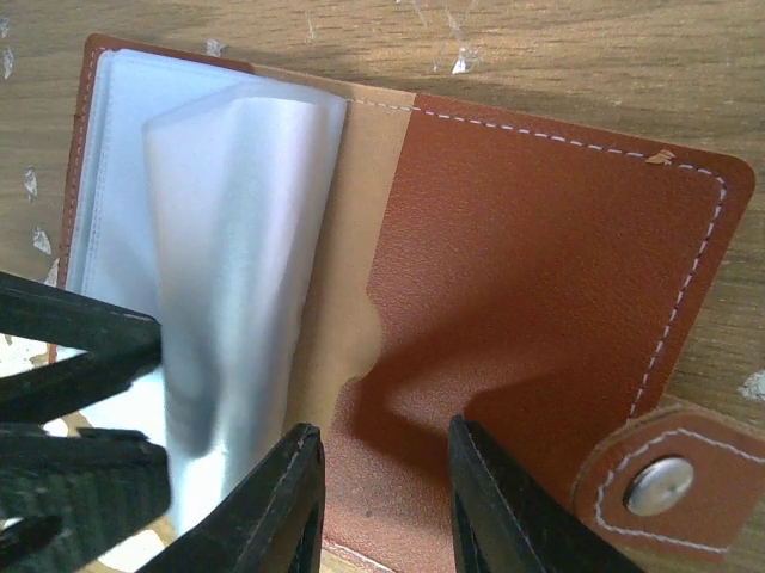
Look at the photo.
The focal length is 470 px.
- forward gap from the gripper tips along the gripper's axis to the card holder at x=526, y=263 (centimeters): 0.9
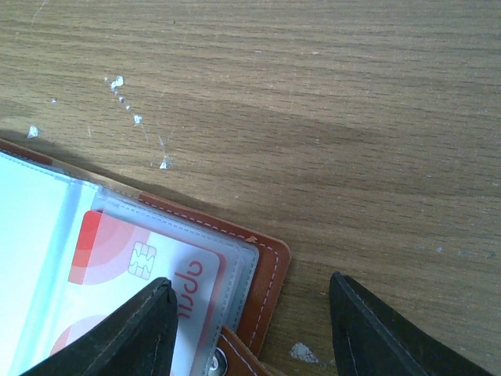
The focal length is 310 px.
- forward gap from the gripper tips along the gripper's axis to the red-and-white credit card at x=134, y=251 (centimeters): 1.2
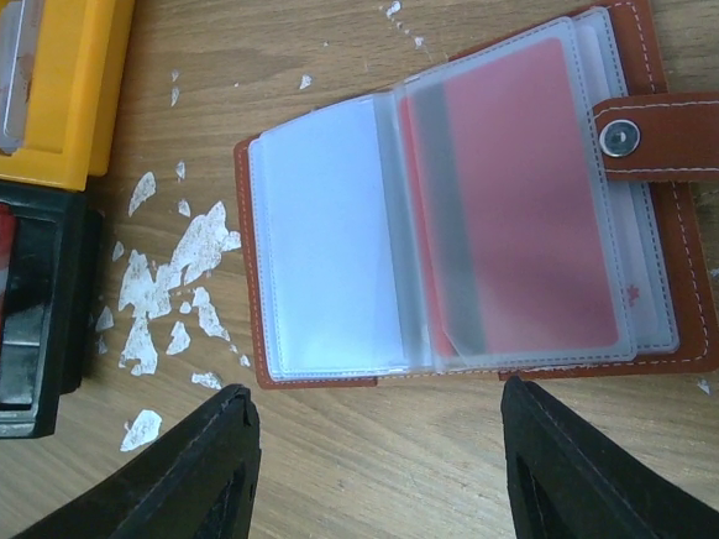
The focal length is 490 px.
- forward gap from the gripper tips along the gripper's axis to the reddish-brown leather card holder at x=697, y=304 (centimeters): 3.0
